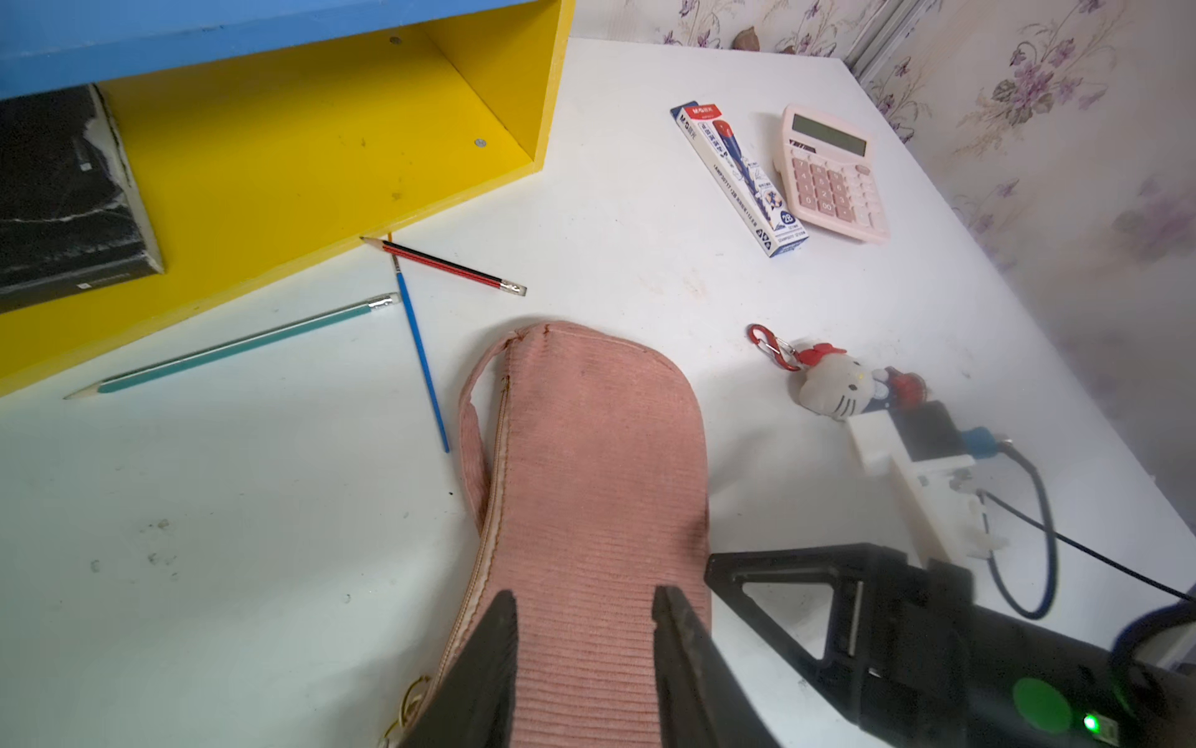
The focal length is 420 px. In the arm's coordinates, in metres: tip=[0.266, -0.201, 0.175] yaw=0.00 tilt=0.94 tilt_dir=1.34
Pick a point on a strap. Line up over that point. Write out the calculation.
Strap: pixel (475, 474)
Going straight down, the gripper lands at: (504, 591)
Error right in the image ≈ -0.023 m
Error up in the image ≈ 0.060 m
Image right, in the arm's axes = (cos(yaw), sin(yaw)) = (cos(0.00), sin(0.00)) = (1.000, 0.000)
Image up, in the arm's axes = (-sin(yaw), cos(yaw)) = (0.000, 1.000)
Move = error right × image right + error up × image up = -0.023 × (1.000, 0.000) + 0.060 × (0.000, 1.000) = (-0.023, 0.060) m
New position = tip + move = (0.266, -0.201) + (-0.023, 0.060) = (0.243, -0.141) m
Length of the move = √((-0.023)² + 0.060²) = 0.064 m
Lined up before the move (within 0.02 m)? 0.064 ≥ 0.02, so no
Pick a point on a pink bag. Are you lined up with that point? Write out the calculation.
Pink bag: pixel (587, 502)
Going straight down, the gripper lands at: (504, 591)
Error right in the image ≈ 0.044 m
Error up in the image ≈ 0.045 m
Image right, in the arm's axes = (cos(yaw), sin(yaw)) = (cos(0.00), sin(0.00)) = (1.000, 0.000)
Image up, in the arm's axes = (-sin(yaw), cos(yaw)) = (0.000, 1.000)
Move = error right × image right + error up × image up = 0.044 × (1.000, 0.000) + 0.045 × (0.000, 1.000) = (0.044, 0.045) m
New position = tip + move = (0.266, -0.201) + (0.044, 0.045) = (0.310, -0.156) m
Length of the move = √(0.044² + 0.045²) = 0.063 m
Lined up (within 0.02 m)? 0.063 ≥ 0.02, so no
